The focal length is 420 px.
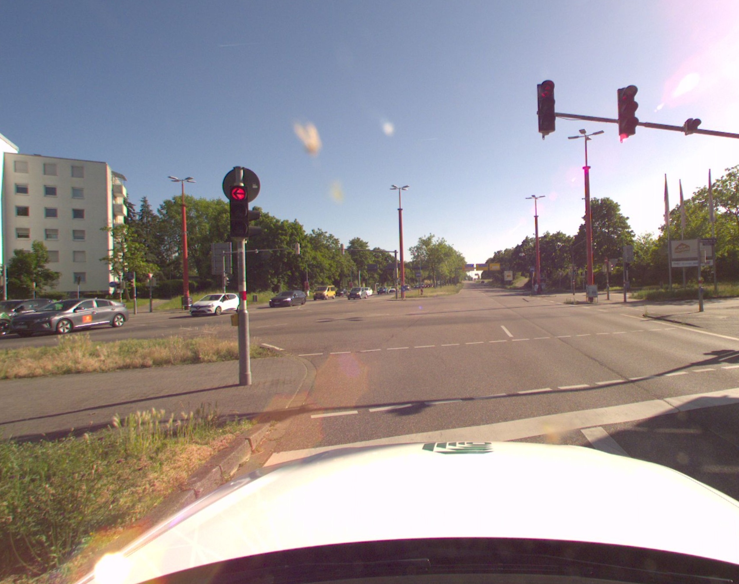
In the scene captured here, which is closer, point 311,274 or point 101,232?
point 101,232

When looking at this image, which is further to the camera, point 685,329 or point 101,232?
point 101,232

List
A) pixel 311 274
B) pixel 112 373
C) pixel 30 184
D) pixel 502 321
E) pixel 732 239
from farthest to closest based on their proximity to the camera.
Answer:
pixel 311 274
pixel 30 184
pixel 732 239
pixel 502 321
pixel 112 373

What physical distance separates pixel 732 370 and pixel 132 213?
97811 mm

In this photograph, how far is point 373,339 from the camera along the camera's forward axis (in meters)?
12.5

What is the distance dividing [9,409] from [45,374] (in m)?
3.09

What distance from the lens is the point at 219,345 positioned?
10.8 meters

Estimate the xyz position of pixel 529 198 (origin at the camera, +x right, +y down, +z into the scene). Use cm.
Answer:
(2113, -1211, 5197)

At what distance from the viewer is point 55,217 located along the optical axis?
68.0 metres

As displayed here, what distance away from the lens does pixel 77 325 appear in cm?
2107

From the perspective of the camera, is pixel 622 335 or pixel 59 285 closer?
pixel 622 335

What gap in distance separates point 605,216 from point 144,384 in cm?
6511

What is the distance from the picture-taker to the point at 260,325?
1905 centimetres

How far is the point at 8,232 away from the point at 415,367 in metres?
70.1

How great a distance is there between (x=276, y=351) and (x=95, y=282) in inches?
2495

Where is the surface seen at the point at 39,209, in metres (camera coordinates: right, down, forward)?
(-40.54, -10.53, 62.77)

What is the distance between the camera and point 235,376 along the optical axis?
8.13 metres

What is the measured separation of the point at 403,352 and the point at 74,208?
67.2 metres

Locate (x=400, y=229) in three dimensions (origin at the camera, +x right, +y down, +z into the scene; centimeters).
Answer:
(395, -704, 4828)

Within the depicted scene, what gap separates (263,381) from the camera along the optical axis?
7512 mm

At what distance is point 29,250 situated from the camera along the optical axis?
62.4 meters

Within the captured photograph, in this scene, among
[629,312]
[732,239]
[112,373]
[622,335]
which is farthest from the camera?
[732,239]

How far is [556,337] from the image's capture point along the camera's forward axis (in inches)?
439
